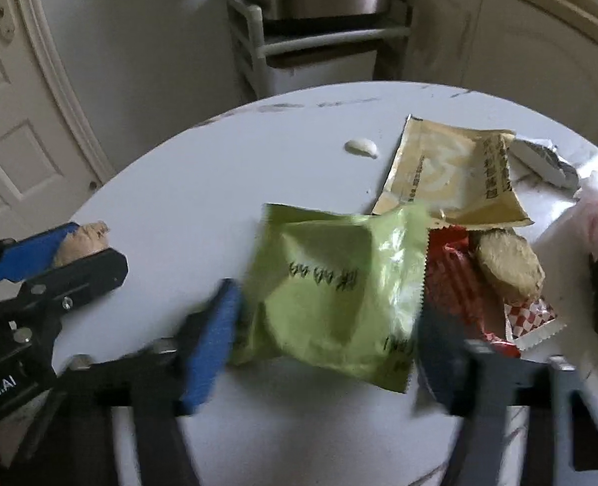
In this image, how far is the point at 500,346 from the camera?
9.6cm

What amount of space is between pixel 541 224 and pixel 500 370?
0.119 metres

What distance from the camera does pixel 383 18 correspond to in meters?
0.560

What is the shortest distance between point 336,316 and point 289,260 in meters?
0.026

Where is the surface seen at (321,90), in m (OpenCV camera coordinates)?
(0.016, -0.113, 0.209)

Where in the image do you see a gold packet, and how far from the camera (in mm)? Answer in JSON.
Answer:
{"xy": [450, 177], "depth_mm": 146}

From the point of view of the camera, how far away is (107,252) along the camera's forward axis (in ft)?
0.388

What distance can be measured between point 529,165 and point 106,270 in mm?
250

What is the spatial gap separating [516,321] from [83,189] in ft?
3.773

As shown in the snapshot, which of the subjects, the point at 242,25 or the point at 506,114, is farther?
the point at 242,25

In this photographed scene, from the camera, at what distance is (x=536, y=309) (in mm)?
105

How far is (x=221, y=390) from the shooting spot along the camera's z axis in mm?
107

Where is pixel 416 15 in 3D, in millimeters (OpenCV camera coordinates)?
(290, -559, 564)

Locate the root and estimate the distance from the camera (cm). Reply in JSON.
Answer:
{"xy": [82, 240], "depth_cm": 12.4}

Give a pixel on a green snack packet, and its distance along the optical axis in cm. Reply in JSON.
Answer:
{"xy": [336, 287], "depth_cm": 9.9}

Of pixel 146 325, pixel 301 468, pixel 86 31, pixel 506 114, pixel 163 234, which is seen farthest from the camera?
pixel 86 31

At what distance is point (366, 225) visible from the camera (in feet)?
0.329

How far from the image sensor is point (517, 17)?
36.6 centimetres

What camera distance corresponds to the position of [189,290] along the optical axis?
13.1cm

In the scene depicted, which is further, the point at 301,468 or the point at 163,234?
the point at 163,234
